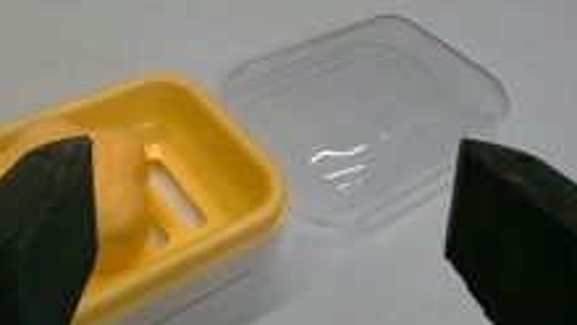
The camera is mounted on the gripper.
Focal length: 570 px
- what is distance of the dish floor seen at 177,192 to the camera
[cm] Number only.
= 23.8
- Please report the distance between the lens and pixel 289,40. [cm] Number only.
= 33.8
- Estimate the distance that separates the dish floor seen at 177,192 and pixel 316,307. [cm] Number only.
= 7.3
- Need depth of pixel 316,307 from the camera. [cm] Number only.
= 22.0
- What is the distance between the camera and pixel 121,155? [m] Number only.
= 0.197
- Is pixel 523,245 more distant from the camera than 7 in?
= no
